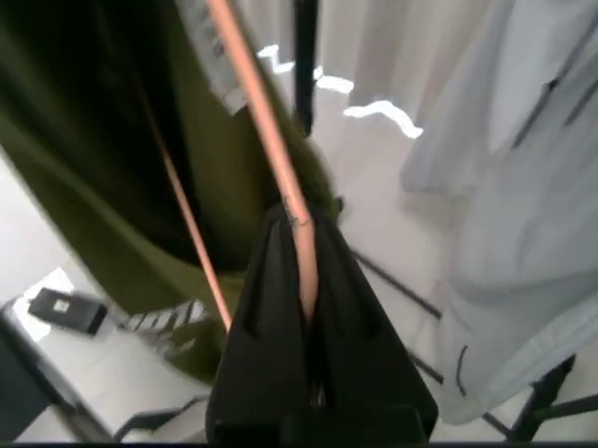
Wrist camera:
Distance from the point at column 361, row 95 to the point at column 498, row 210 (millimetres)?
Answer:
1037 millimetres.
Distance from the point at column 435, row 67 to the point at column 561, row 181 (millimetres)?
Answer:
964 millimetres.
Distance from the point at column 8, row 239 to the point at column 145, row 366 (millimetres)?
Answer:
652 millimetres.
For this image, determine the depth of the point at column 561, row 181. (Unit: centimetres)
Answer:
45.3 centimetres.
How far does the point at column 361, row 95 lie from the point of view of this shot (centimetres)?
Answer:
151.3 centimetres.
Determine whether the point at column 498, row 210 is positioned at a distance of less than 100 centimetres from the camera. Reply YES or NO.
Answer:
YES.
